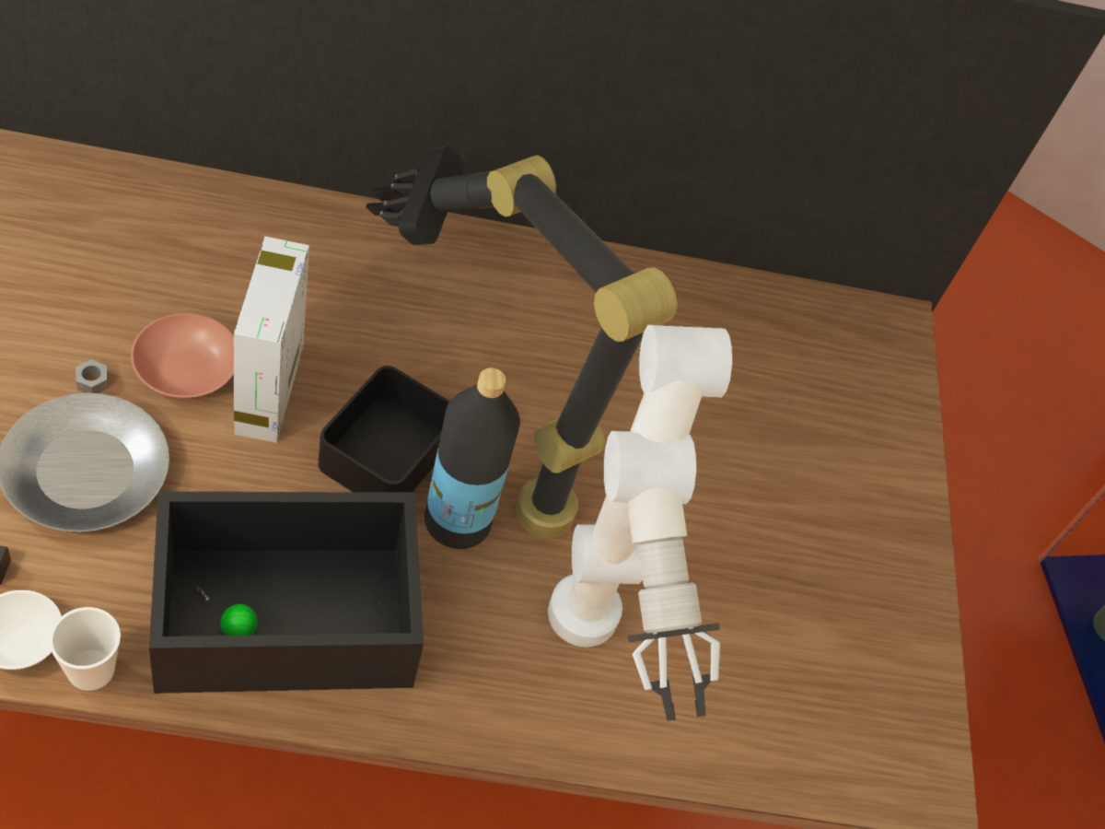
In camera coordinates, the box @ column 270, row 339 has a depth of 1.7 m.
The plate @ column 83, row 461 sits 1.8 m from the camera.
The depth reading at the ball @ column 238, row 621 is 1.7 m.
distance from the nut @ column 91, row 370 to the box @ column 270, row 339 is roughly 0.3 m
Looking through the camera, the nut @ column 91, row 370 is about 1.9 m away.
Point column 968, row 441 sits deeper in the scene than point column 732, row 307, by 0.9 m.
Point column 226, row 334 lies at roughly 2.0 m from the camera.
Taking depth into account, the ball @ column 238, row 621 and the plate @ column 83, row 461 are 0.3 m apart.
